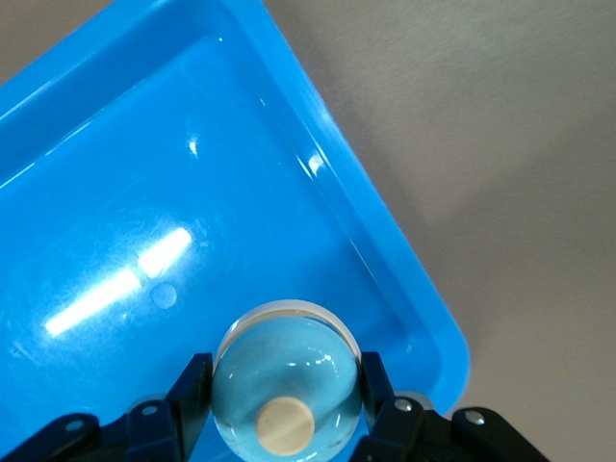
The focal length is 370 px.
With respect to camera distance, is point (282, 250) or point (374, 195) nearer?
point (374, 195)

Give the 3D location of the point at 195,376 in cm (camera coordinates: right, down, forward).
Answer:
(-4.2, 5.2, 13.5)

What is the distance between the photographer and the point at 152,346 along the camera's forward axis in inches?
9.16

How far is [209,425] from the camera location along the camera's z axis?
237 mm

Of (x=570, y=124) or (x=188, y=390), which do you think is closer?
(x=188, y=390)

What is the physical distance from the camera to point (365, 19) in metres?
0.203

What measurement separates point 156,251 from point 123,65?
10.3 cm

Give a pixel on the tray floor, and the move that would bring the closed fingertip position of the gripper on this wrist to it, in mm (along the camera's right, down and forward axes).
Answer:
(144,221), offset (-88, -66, 57)

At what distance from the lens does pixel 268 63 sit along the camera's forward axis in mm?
178

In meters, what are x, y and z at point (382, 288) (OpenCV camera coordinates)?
(0.042, 0.032, 0.216)

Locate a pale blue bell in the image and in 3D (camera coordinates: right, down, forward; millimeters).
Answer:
[286, 375], at (-8, 48, 125)

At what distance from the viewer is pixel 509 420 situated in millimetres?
230

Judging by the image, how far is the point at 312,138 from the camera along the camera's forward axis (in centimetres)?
18.1

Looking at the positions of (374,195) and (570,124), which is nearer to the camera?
(374,195)

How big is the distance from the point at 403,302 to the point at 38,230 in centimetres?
22.0

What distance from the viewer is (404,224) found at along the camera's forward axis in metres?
0.216

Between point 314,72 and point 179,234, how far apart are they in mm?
121

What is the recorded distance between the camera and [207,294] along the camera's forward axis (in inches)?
8.88

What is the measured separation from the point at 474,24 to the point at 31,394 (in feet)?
1.141
